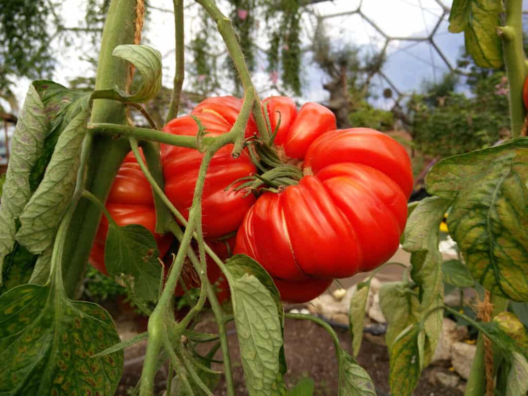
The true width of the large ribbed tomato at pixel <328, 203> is eleven centimetres.
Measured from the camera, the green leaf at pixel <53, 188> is thirty-two centimetres away.
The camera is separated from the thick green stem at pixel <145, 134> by thirty-five centimetres.
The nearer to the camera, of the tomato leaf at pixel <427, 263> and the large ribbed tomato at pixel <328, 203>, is the large ribbed tomato.
